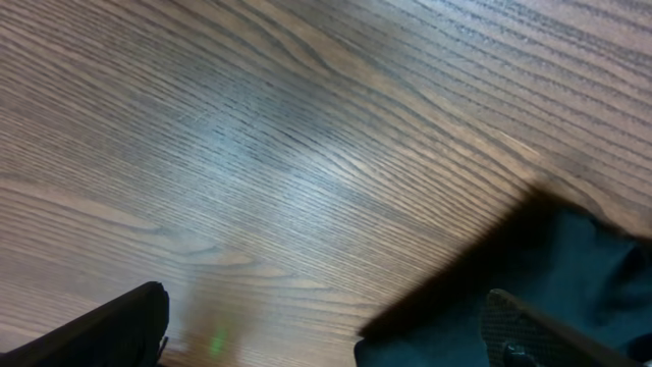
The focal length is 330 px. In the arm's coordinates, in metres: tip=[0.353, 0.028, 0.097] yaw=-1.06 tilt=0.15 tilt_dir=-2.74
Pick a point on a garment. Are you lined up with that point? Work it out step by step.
Garment: at (562, 260)
Where the gripper would land: (329, 136)
Error right in the image ~ 0.143 m
Error up in the image ~ -0.068 m
Image right, in the arm's axes = (cos(yaw), sin(yaw)) = (cos(-1.06), sin(-1.06)) = (0.489, -0.872)
Image up, in the arm's axes = (-sin(yaw), cos(yaw)) = (0.872, 0.489)
Move = error right * image right + error up * image up = 0.143 * (0.489, -0.872) + (-0.068) * (0.872, 0.489) = (0.011, -0.158) m
Goal = tip + move = (0.353, 0.028) + (0.011, -0.158) = (0.364, -0.130) m
Length of the move = sqrt(0.011**2 + (-0.158)**2) = 0.158 m
Lined up (within 0.02 m)? 0.158 >= 0.02, so no
